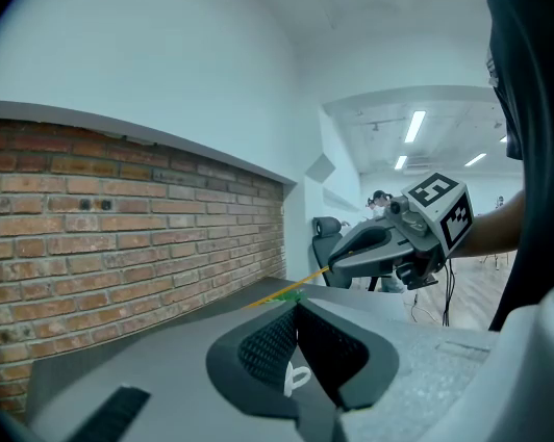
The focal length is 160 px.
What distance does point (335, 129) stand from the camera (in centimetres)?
248.8

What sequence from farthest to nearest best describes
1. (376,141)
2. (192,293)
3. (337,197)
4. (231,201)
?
(376,141) → (337,197) → (231,201) → (192,293)

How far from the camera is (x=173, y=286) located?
21.77 inches

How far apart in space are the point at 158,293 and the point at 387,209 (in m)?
0.741

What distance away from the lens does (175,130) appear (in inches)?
17.36

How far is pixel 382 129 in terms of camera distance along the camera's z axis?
8.640 feet

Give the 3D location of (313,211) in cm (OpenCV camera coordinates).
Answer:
(29.8, -7.6, 124.5)

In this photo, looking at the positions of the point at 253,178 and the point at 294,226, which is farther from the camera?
the point at 294,226

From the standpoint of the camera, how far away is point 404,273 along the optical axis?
167 millimetres

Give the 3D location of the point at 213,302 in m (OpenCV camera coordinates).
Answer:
(-0.305, 0.382, 0.688)

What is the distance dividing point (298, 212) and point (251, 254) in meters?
0.472

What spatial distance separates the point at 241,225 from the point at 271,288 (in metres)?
0.390

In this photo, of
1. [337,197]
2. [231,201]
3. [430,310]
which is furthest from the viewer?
[337,197]

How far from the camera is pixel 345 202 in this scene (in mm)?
2789

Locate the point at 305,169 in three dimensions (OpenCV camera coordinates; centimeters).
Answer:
(20.5, -38.5, 110.6)

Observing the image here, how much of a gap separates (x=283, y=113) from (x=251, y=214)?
748mm

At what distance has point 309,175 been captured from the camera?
3.883 feet

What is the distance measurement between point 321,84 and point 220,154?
1200mm

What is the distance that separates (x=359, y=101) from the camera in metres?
1.011

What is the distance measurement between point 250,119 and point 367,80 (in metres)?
1.055

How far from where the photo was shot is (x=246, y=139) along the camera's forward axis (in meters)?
0.712

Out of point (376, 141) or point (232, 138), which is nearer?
point (232, 138)

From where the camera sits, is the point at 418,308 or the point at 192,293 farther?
the point at 418,308
